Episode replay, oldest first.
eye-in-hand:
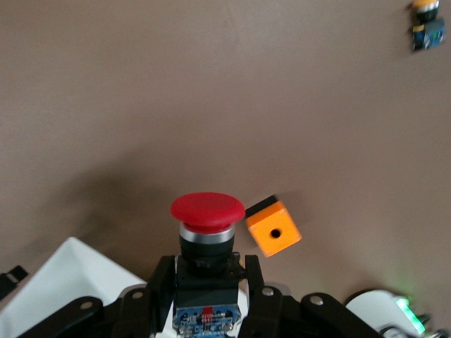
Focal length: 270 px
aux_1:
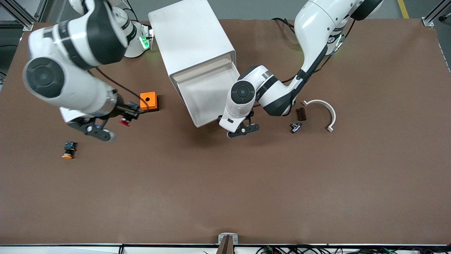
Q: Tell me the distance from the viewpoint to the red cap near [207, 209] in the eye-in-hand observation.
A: Close to 13.8 cm.
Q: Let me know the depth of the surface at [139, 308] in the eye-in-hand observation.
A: The camera is 10.6 cm from the surface at [139, 308] in the eye-in-hand observation.
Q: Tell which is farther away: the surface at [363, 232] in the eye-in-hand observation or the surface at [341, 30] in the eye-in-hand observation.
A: I'd go with the surface at [363, 232] in the eye-in-hand observation.
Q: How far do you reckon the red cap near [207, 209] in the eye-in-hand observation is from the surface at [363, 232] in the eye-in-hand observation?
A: About 55.7 cm, straight-line.
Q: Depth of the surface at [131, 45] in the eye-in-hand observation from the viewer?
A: Close to 42.3 cm.
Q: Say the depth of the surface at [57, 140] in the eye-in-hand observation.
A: 45.9 cm or so.
